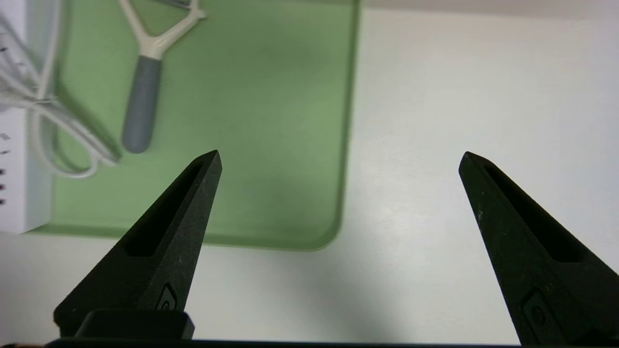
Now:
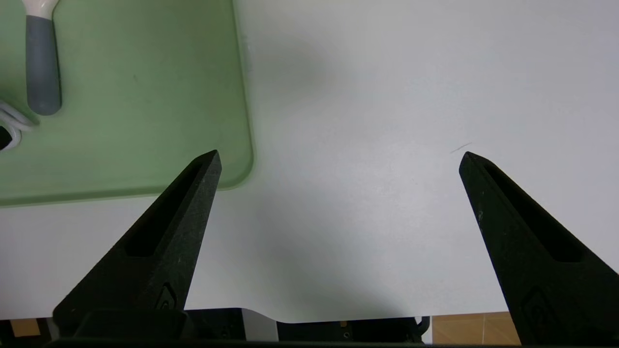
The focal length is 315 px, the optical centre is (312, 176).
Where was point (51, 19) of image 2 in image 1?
[161, 59]
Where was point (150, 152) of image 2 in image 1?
[232, 203]
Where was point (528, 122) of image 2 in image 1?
[603, 227]
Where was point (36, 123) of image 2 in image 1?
[118, 156]
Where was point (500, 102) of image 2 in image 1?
[580, 205]
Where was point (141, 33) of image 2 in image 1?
[249, 86]
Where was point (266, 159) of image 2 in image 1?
[348, 226]
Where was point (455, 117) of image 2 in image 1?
hidden
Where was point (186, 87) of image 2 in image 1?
[284, 146]
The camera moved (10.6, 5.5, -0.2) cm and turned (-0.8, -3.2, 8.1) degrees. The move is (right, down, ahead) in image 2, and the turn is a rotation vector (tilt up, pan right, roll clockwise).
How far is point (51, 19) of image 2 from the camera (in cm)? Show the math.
Match in image 1: (161, 59)
Lens distortion: small
Corrected for the turn = (161, 59) rotated by (0.8, 3.2, -8.1) degrees = (167, 78)
Shift in x = 167 − 51 = 116 px
Pixels from centre = 167 − 312 = -145 px
Depth = (focal length × move right − pixels from centre × move ahead) ÷ shift = (315 × 10.6 − (-145) × (-0.2)) ÷ 116 = (3339 − 29) ÷ 116 = 3310 ÷ 116 = 28.5 cm
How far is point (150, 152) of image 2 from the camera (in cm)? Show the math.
Match in image 1: (232, 203)
Lens distortion: small
Corrected for the turn = (232, 203) rotated by (0.8, 3.2, -8.1) degrees = (255, 208)
Shift in x = 255 − 150 = 105 px
Pixels from centre = 255 − 312 = -57 px
Depth = (focal length × move right − pixels from centre × move ahead) ÷ shift = (315 × 10.6 − (-57) × (-0.2)) ÷ 105 = (3339 − 11.4) ÷ 105 = 3327.6 ÷ 105 = 31.7 cm
